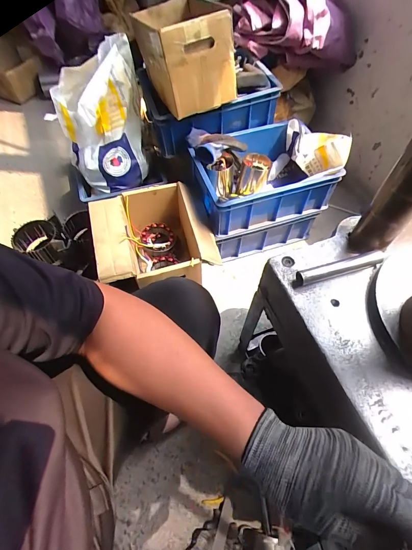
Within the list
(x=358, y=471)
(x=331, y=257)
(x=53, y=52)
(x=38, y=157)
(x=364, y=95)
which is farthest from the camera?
(x=53, y=52)

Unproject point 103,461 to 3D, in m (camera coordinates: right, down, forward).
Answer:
(-0.149, 0.270, 0.444)

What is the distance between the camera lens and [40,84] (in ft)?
4.885

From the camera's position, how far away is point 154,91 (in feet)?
3.017

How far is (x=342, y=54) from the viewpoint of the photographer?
103.7 cm

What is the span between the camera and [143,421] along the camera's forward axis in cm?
44.0

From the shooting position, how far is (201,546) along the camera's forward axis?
0.653m

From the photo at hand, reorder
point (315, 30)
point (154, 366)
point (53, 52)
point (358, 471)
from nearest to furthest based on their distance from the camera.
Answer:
point (358, 471) < point (154, 366) < point (315, 30) < point (53, 52)

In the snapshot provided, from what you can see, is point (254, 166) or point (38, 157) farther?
point (38, 157)

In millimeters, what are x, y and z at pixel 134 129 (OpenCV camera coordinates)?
(-229, -463, 980)

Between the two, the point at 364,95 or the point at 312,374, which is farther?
the point at 364,95

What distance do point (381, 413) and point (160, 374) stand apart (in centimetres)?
30.0

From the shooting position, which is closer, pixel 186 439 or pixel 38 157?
pixel 186 439

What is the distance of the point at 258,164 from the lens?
950mm

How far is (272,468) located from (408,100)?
1165mm

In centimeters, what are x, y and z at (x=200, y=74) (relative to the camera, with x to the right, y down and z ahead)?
(-1.3, -49.6, 75.9)

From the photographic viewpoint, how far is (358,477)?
0.832 ft

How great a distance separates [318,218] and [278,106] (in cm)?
44.6

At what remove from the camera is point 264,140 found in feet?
3.320

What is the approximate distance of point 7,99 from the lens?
1.525m

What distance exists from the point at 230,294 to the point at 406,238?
1.986ft

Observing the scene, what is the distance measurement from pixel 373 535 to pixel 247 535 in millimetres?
549

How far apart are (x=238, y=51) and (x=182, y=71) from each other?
388mm
